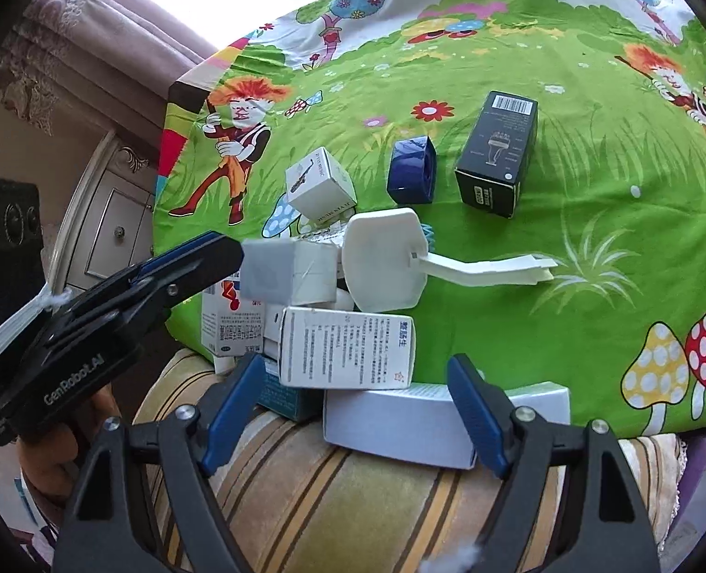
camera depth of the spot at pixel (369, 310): 7.1 inches.
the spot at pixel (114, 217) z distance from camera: 18.6 inches.
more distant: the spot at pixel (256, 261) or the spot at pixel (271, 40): The spot at pixel (271, 40).
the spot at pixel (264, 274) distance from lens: 5.7 inches.
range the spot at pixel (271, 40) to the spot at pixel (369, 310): 21.1 inches.
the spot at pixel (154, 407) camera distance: 8.5 inches.
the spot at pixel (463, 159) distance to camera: 5.9 inches.
